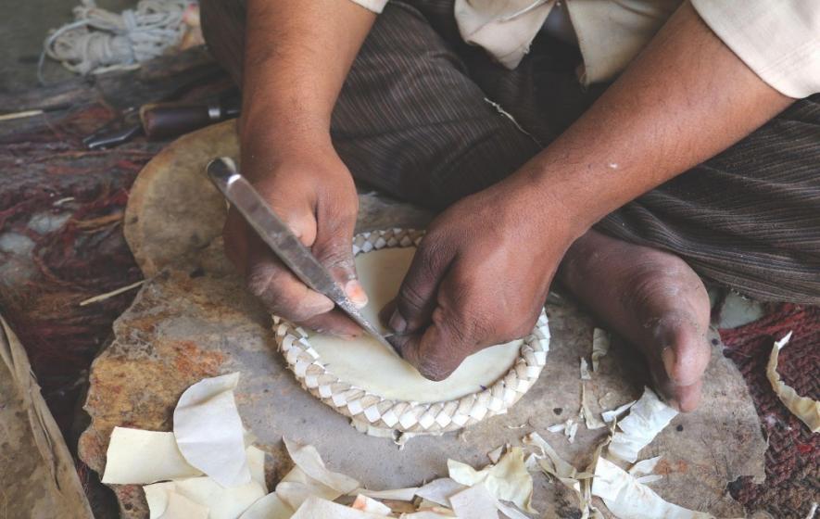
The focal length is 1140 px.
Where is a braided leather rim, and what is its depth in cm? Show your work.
Pixel: (403, 409)
Endpoints: (279, 348), (527, 388)
Apparent size = √((527 - 279)² + (388 - 348)²) = 251 px
True size ≈ 17.0 cm
Depth = focal length · true size / apparent size = 1140 · 17.0 / 251 = 77.2 cm
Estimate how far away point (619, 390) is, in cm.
82.6
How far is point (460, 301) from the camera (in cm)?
73.7
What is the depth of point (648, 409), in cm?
80.2
